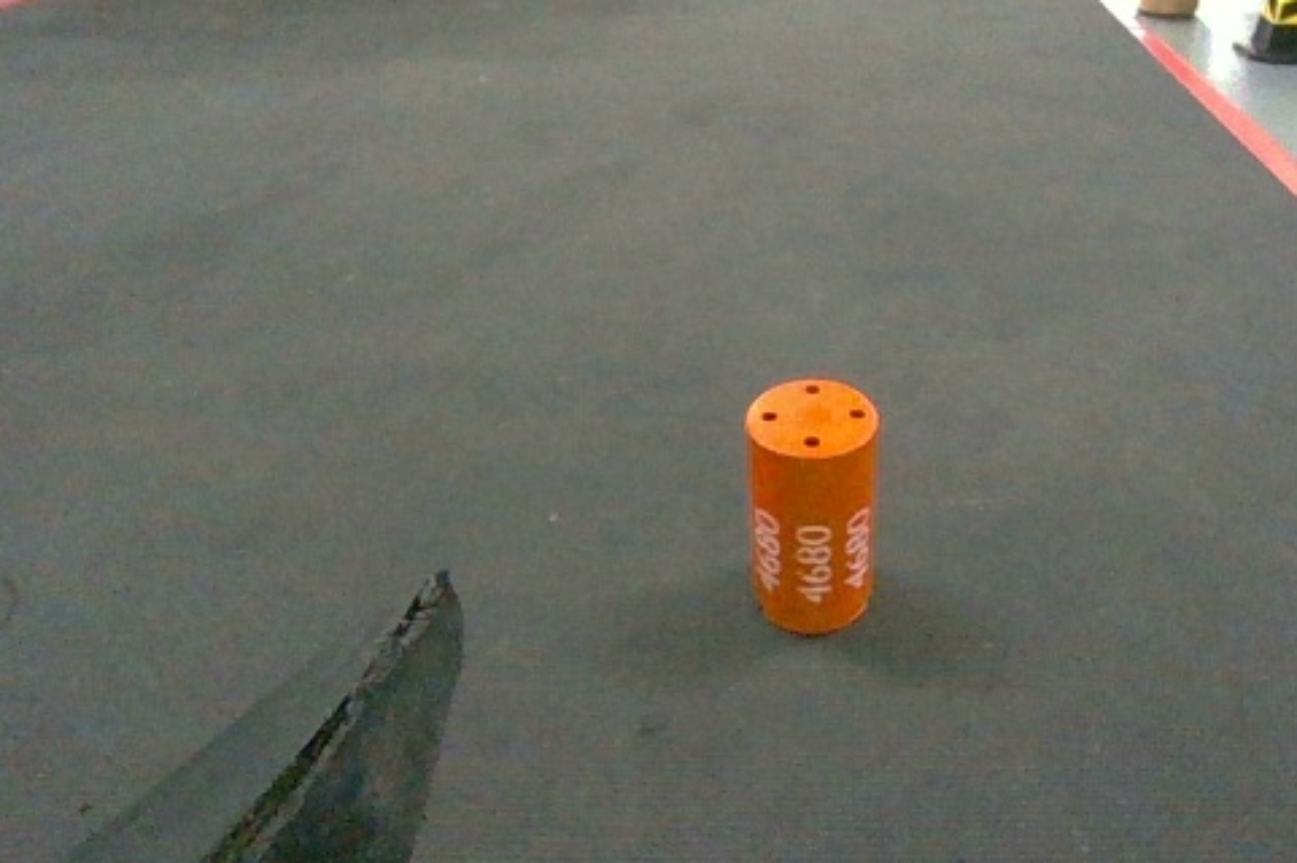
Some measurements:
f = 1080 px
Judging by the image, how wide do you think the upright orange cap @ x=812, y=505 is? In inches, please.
1.6
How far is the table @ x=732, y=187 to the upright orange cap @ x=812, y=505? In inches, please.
17.2
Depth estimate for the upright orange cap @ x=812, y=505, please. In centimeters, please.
34.8
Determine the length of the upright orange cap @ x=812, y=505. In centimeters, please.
8.8
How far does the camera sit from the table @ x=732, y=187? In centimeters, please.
75.5
